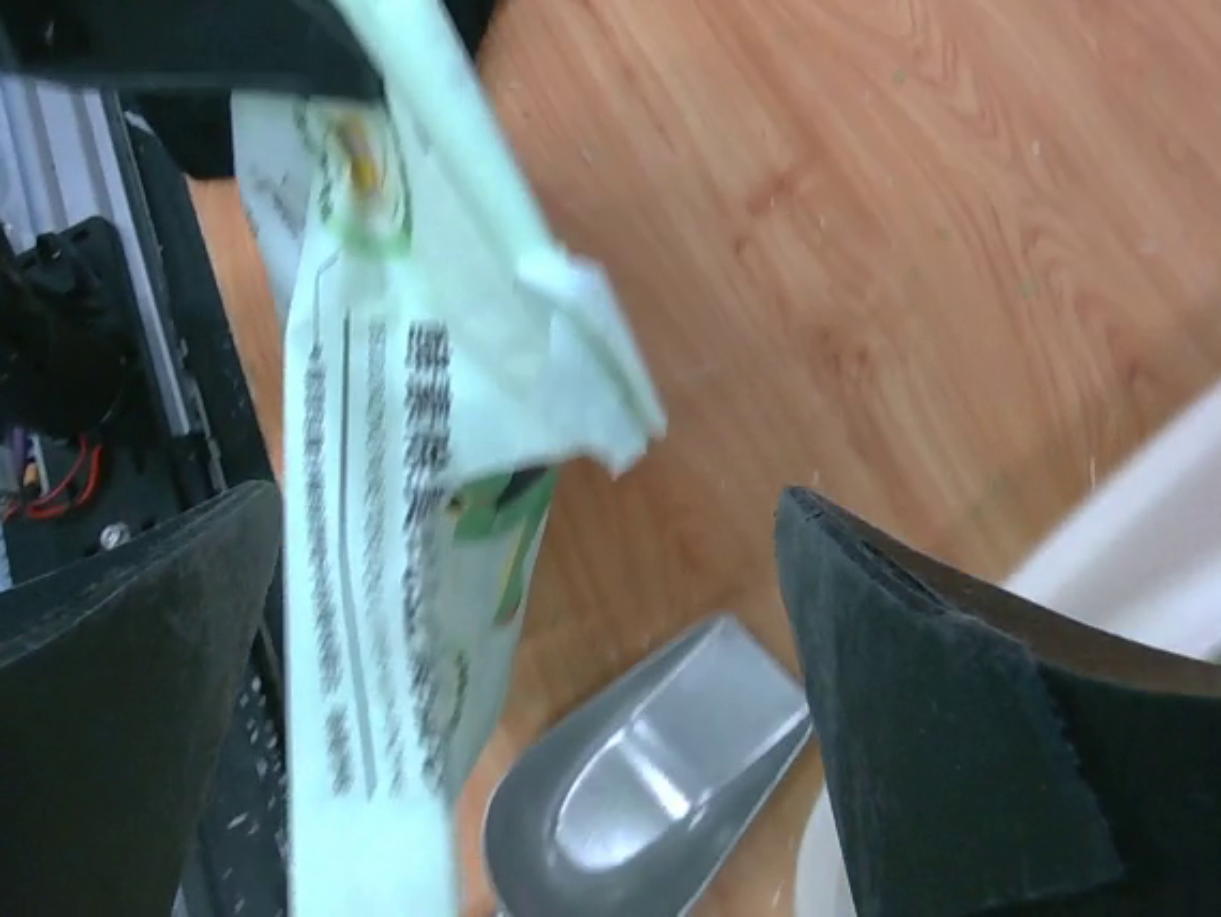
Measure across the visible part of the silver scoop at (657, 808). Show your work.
True span ≈ 7.7 cm
Endpoints: (568, 719), (718, 869)
Span in the image = √((718 − 568)² + (869 − 719)²) = 212 px
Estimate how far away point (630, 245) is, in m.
0.411
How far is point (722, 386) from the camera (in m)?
0.383
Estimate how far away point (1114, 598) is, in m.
0.230
